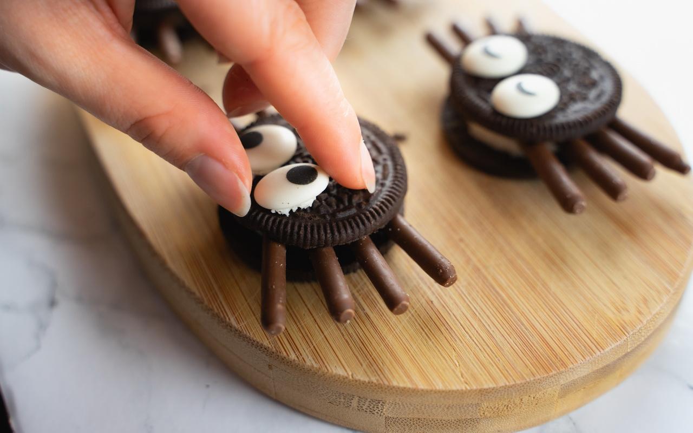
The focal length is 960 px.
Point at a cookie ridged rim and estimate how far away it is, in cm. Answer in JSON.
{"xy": [536, 123], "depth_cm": 25.9}
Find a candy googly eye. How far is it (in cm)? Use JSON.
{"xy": [291, 188], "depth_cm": 23.2}
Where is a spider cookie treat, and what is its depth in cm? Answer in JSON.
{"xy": [325, 223], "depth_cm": 23.0}
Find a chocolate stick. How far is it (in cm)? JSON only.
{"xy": [273, 287], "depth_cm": 22.1}
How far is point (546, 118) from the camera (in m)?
0.261
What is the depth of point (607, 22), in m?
0.364
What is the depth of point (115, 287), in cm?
27.0
